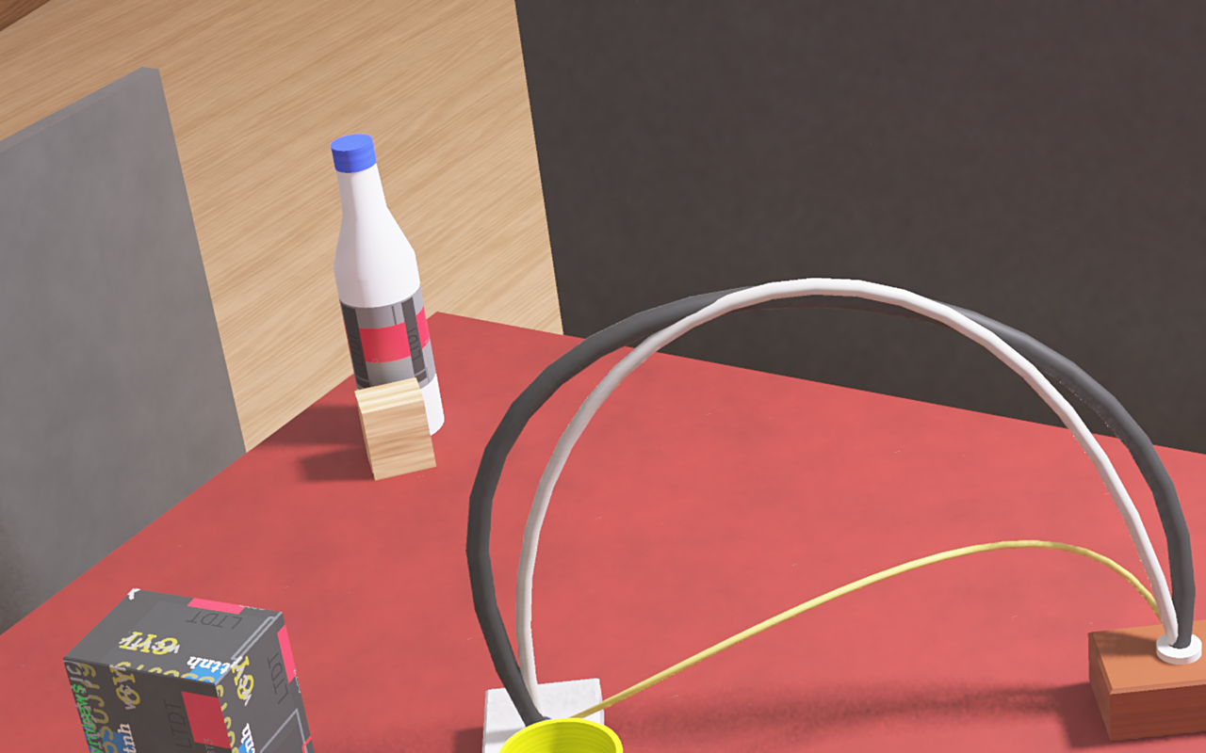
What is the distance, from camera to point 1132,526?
4.007 ft

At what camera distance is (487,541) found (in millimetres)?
1211

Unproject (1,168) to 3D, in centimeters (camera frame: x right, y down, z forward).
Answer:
(-48.2, -16.7, 176.8)

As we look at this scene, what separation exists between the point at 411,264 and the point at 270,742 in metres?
0.543

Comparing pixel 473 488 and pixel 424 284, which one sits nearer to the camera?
pixel 473 488

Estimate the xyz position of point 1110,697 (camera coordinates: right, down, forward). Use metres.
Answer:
(0.282, 0.179, 1.225)

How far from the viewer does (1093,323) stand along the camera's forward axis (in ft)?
5.617

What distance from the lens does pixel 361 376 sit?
63.99 inches

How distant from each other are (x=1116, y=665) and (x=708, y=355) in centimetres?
74.8

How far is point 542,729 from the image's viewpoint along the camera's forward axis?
3.870 feet

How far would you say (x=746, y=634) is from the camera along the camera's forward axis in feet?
3.942

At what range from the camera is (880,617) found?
1.374m

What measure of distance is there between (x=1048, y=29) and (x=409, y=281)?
50.2 cm

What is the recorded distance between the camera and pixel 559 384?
46.46 inches

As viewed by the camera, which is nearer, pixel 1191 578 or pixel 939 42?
pixel 1191 578

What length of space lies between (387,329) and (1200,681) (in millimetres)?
648

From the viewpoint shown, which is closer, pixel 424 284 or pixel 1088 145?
pixel 1088 145

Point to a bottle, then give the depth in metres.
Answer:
(379,282), 1.580 metres
